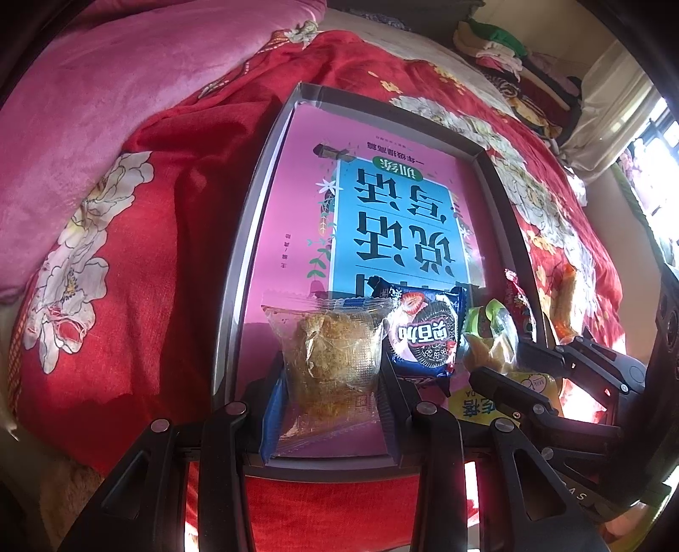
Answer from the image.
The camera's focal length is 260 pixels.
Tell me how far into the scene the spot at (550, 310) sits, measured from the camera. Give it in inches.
8.2 in
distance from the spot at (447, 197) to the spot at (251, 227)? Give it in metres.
0.180 m
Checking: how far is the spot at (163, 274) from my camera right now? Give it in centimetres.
13.6 cm
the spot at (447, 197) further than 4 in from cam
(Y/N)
Y
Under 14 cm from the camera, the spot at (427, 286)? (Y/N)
N
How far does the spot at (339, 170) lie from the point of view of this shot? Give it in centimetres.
19.4 cm
